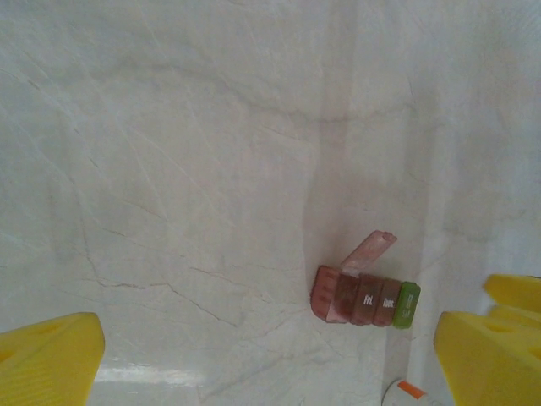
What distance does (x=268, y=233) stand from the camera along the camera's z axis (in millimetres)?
223

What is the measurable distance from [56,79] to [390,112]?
0.242 metres

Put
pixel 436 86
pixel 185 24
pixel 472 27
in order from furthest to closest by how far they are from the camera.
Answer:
1. pixel 472 27
2. pixel 436 86
3. pixel 185 24

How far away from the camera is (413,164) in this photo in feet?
1.018

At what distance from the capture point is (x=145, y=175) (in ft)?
0.567

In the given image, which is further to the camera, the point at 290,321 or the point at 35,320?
the point at 290,321

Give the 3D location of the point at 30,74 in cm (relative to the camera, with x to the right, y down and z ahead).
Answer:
(-10.0, -5.5, 14.0)

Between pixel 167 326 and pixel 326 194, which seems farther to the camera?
pixel 326 194

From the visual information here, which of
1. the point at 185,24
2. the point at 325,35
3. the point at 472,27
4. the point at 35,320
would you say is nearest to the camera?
the point at 35,320

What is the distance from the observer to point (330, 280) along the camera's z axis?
0.245 m

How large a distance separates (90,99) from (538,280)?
32.9 cm

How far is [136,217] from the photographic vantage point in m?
0.173

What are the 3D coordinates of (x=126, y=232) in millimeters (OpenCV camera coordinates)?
(-72, 15, 171)

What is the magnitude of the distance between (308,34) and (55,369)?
0.734ft

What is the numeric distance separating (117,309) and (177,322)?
0.036 m

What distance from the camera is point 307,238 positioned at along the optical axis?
0.245 metres

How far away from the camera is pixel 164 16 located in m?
0.167

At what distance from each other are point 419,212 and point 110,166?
0.929 ft

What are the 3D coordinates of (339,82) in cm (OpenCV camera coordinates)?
(5.4, -8.9, 24.2)

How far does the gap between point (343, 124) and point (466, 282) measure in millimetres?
294

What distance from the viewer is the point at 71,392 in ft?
0.263

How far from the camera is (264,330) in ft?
0.763
